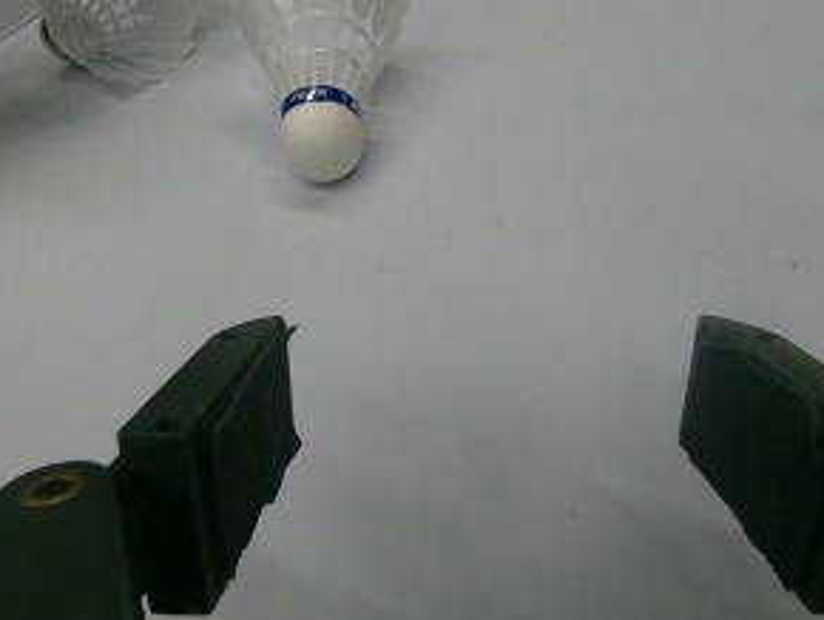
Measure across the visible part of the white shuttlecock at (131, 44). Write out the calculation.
Real size ≈ 6.7 cm
Edge pixels: (46, 44), (191, 44)
Apparent size = 191 − 46 = 145 px
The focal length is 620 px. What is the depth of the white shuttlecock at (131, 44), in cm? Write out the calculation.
Depth = focal length × real size / apparent size = 620 × 6.7 / 145 = 28.6 cm
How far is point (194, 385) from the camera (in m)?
0.075
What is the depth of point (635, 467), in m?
0.122
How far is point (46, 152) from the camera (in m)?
0.256
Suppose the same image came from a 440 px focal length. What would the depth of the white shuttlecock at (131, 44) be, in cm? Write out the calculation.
Depth = focal length × real size / apparent size = 440 × 6.7 / 145 = 20.3 cm
